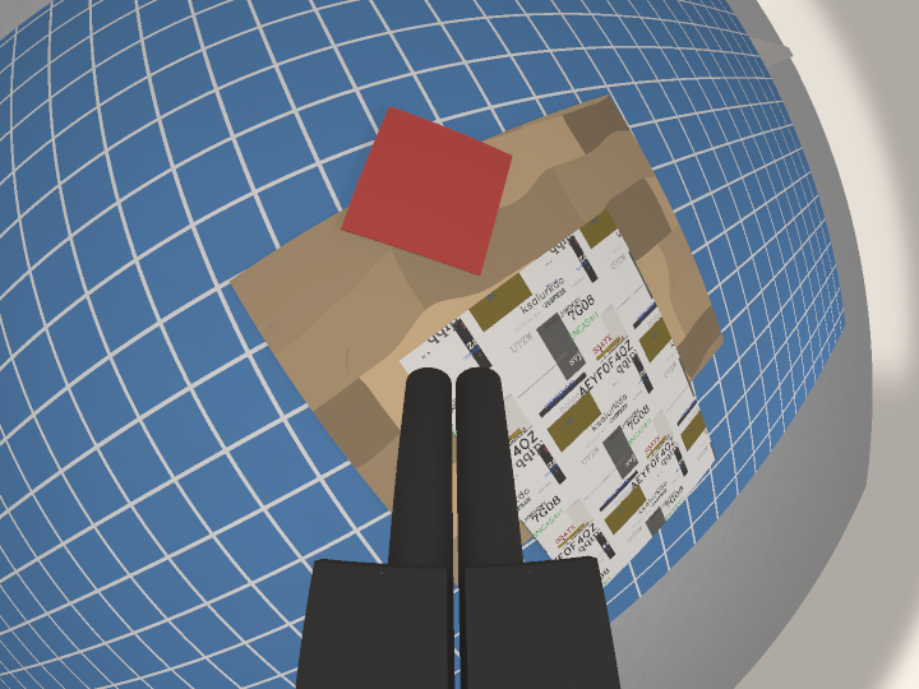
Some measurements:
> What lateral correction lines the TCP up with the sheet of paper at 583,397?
0.102 metres to the right
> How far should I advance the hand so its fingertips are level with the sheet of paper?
0.133 metres
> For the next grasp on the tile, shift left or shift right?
left
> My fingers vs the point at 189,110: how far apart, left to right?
0.183 metres to the left
